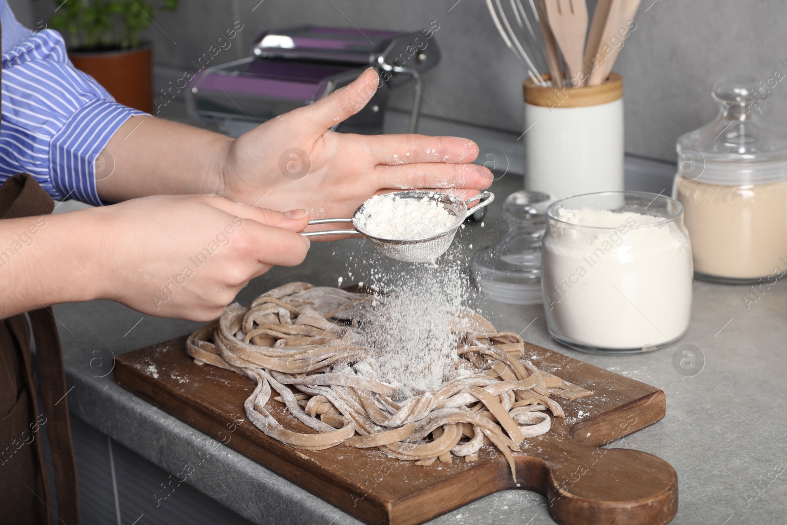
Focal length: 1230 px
Prompt: So which is further, the glass jar of flour at 617,271 or the terracotta plant pot at 121,73?
Response: terracotta plant pot

Prompt: What's the minimum gripper opening that fits around the glass jar of flour at 617,271 (mm)?
Response: 108

Prompt: Camera-to-fine mesh sieve at 412,245 range (mm)?
Response: 786

